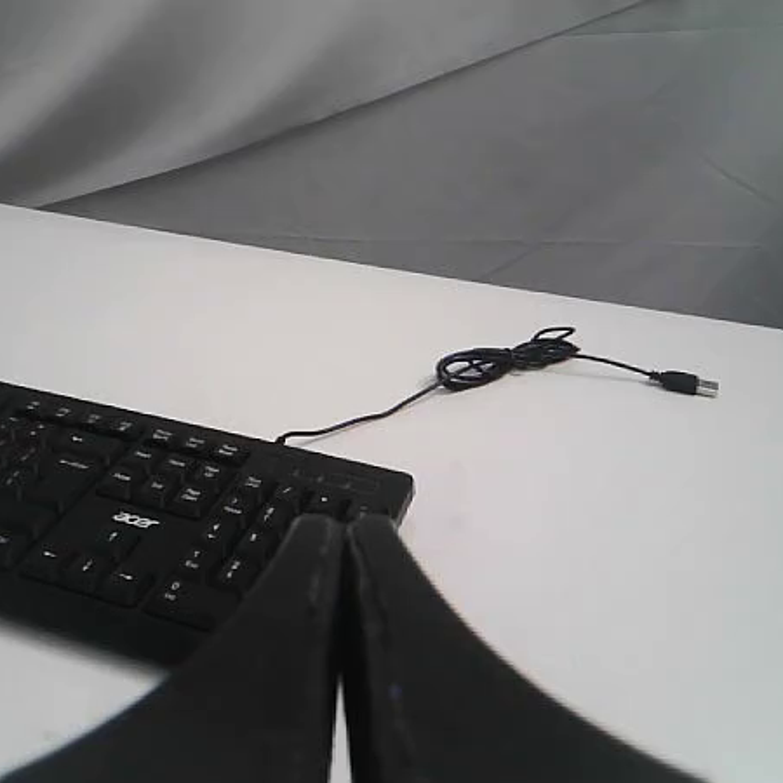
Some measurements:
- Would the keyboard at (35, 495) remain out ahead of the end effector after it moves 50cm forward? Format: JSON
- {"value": false}
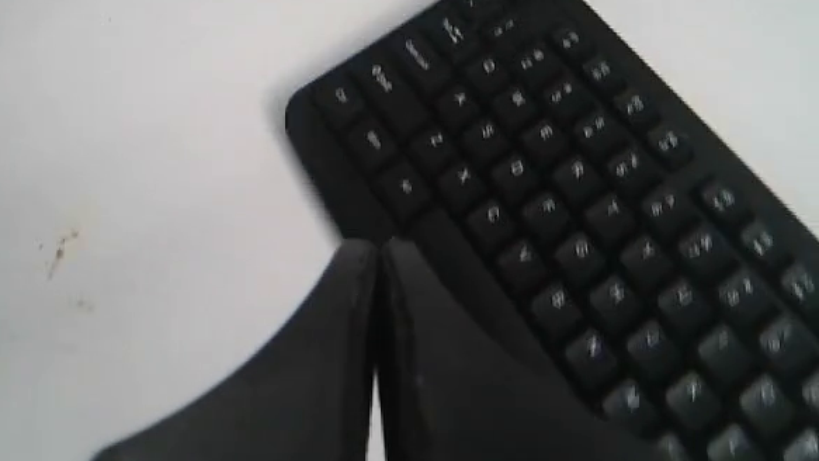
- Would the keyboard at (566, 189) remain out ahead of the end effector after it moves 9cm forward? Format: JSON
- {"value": true}
